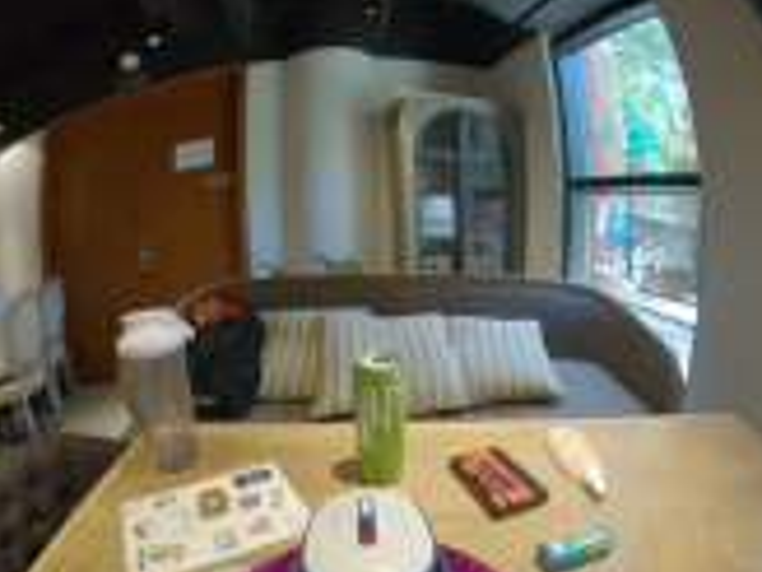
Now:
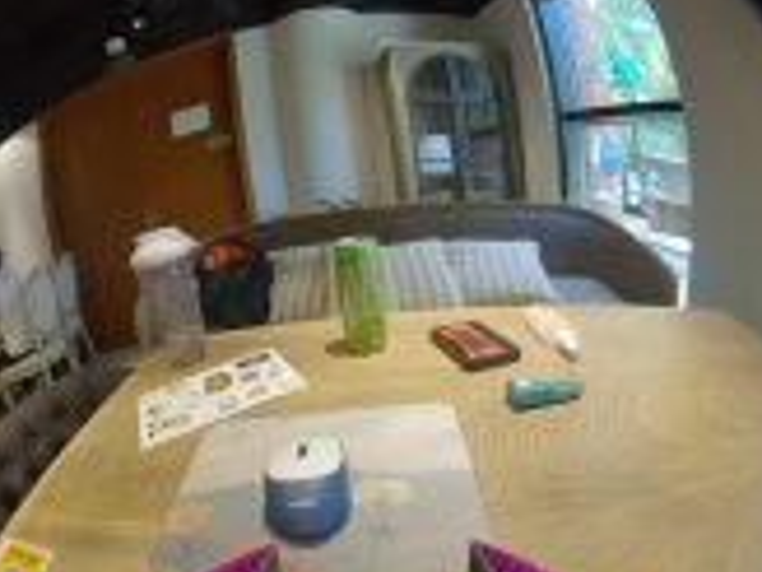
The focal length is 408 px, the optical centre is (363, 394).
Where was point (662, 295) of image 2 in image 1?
[666, 384]
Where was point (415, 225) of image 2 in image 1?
[416, 297]
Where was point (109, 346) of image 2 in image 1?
[90, 380]
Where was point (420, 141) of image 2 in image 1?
[424, 201]
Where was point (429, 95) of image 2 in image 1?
[437, 152]
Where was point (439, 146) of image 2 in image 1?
[442, 207]
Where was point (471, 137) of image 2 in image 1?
[475, 199]
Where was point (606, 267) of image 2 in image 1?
[609, 351]
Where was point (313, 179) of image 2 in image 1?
[311, 230]
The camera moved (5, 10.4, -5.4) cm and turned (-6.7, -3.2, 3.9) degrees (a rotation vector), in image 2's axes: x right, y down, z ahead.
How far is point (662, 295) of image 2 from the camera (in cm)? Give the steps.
Match in image 1: (666, 384)
Lens distortion: too large to triangulate
Estimated depth ≈ 101.3 cm
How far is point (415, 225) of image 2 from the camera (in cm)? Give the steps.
Match in image 1: (416, 297)
Lens distortion: too large to triangulate
Estimated depth ≈ 149.7 cm
